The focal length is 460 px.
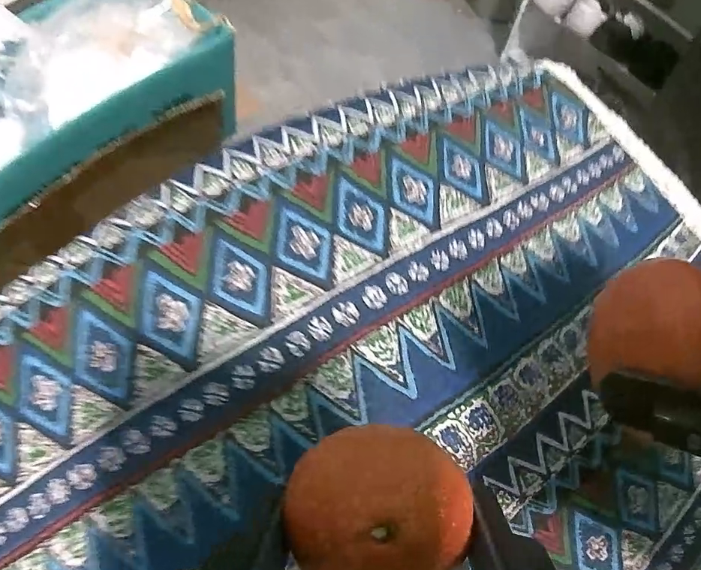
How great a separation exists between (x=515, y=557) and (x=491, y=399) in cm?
13.8

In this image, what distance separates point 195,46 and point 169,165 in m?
0.116

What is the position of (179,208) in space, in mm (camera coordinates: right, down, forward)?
(-82, -39, 211)

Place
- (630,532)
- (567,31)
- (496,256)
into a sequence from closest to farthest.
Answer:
(630,532)
(496,256)
(567,31)

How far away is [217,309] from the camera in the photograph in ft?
0.674

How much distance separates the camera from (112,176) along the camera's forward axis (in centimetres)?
35.3

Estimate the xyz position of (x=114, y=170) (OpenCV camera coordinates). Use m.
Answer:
(-0.200, -0.106, 0.351)

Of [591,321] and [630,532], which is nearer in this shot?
[591,321]

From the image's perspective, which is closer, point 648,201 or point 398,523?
point 398,523

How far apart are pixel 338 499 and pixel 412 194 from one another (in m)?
0.194

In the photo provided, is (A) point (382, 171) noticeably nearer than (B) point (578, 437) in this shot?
No

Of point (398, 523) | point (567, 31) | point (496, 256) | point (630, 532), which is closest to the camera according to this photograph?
point (398, 523)

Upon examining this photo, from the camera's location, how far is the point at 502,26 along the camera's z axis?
116.8 centimetres

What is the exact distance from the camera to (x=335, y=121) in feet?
0.832

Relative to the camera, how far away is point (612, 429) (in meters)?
0.205

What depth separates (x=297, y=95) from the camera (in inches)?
34.02

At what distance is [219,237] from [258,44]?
936 millimetres

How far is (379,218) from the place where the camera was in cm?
24.4

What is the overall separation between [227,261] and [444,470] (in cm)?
15.2

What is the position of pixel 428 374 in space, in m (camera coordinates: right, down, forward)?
(0.037, 0.042, 0.212)

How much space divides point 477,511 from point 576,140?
28.4 cm

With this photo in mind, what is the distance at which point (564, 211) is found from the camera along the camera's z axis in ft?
0.874

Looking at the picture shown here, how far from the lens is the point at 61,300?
0.592 feet
